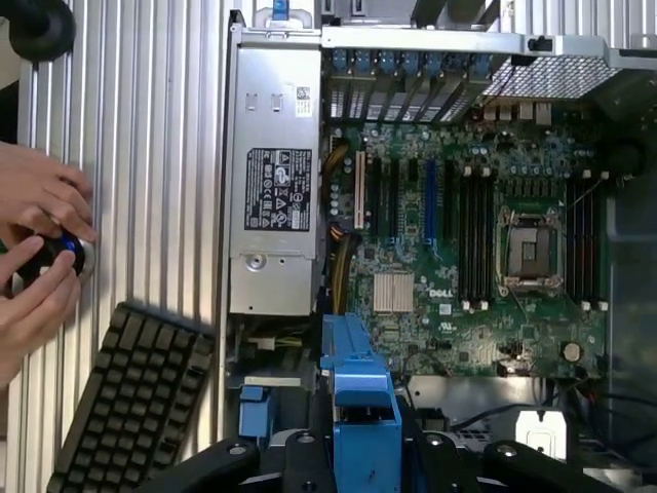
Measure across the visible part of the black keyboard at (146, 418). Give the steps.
True span ≈ 12.0 cm
Edges: (84, 394), (185, 434)
Apparent span = sqrt((185 - 84)^2 + (434 - 394)^2) = 109 px
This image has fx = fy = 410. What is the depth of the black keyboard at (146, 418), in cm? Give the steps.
Distance = focal length * true span / apparent span = 410 * 12.0 / 109 = 45.1 cm
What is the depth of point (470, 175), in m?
0.462
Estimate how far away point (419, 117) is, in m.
0.451
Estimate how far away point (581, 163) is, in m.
0.467
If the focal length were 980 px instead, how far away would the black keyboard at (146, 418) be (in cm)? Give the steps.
Distance = focal length * true span / apparent span = 980 * 12.0 / 109 = 107.9 cm
